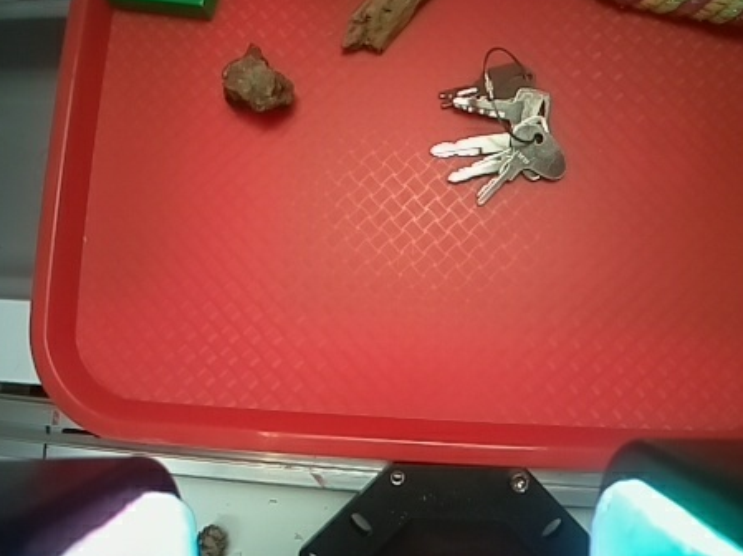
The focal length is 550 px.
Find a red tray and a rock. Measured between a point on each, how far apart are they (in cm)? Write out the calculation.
Red tray: pixel (368, 336), depth: about 27.8 cm
Rock: pixel (257, 83), depth: about 27.1 cm
Offset in the image plane: about 13.9 cm
Depth offset = 27.8 - 27.1 = 0.7 cm
Straight-line distance = sqrt(offset in the image plane^2 + depth offset^2) = sqrt(13.9^2 + 0.7^2) = 13.9 cm
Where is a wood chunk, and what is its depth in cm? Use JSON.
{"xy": [388, 4], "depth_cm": 28.1}
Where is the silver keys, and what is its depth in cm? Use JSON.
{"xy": [505, 141], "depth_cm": 28.1}
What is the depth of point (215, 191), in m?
0.291
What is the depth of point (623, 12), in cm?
28.8
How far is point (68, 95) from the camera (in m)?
0.286
